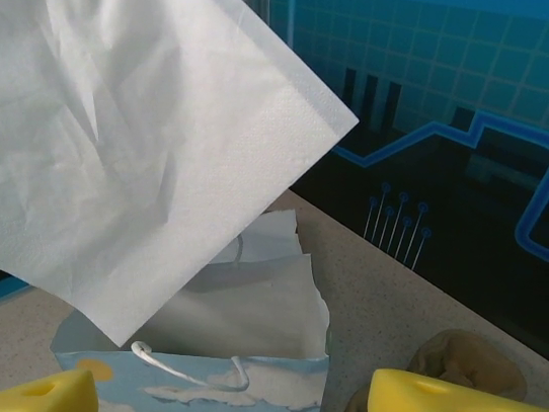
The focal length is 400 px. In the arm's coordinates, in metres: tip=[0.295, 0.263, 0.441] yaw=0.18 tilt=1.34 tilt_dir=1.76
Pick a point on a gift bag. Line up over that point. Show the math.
Gift bag: pixel (212, 397)
Where the gripper would land: below the picture
Gap right in the picture ≈ -0.023 m
Gap up in the picture ≈ 0.118 m
Picture right, in the arm's axes = (cos(yaw), sin(yaw)) = (cos(0.18), sin(0.18)) = (0.984, 0.179)
Picture up, in the arm's axes = (-sin(yaw), cos(yaw)) = (-0.179, 0.984)
Move = gap right * picture right + gap up * picture up = -0.023 * (0.984, 0.179) + 0.118 * (-0.179, 0.984) = (-0.044, 0.112) m
Goal = tip + move = (0.295, 0.263) + (-0.044, 0.112) = (0.251, 0.375) m
Length of the move = sqrt((-0.044)^2 + 0.112^2) = 0.120 m
Already lined up (within 0.02 m)? 0.120 >= 0.02, so no
